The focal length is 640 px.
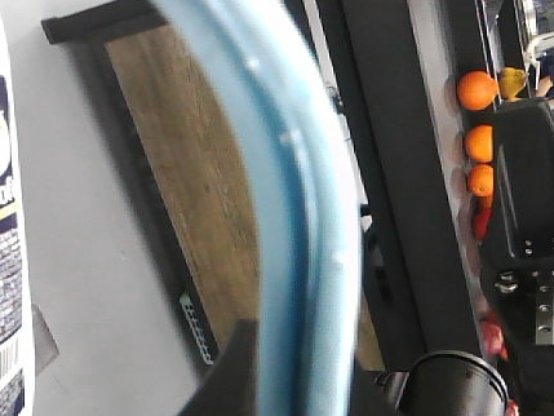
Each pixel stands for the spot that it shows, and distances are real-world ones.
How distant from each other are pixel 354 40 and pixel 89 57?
27.45 inches

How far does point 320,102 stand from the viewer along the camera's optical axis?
0.071 metres

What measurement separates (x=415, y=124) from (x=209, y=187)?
0.507 m

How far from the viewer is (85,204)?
4.522 feet

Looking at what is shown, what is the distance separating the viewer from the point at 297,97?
70 millimetres

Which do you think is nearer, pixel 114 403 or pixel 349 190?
pixel 349 190

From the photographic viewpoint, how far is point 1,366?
0.199 metres

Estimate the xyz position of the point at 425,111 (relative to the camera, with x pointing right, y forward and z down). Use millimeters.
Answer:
(240, 1027, -156)

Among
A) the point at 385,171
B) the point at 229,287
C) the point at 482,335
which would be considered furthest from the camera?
the point at 229,287

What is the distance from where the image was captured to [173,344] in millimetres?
1586

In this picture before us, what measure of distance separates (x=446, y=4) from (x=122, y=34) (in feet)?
2.128

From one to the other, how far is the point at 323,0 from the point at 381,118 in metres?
0.212

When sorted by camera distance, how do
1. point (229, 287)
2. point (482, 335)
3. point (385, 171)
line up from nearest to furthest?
point (385, 171) < point (482, 335) < point (229, 287)

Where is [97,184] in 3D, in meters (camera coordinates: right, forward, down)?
(-0.398, 1.416, -0.053)

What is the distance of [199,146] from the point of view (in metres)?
1.342

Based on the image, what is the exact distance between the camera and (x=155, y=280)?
5.088 feet

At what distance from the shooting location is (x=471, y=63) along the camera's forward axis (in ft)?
4.264

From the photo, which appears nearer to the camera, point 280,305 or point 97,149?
point 280,305

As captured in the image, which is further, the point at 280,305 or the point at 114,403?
the point at 114,403

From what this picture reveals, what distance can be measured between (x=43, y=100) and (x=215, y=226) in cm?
44.1

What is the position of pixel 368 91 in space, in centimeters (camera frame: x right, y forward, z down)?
(14.9, 103.0, -19.0)

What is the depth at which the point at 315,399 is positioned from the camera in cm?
8.7

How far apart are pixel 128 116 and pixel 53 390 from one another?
0.641 m
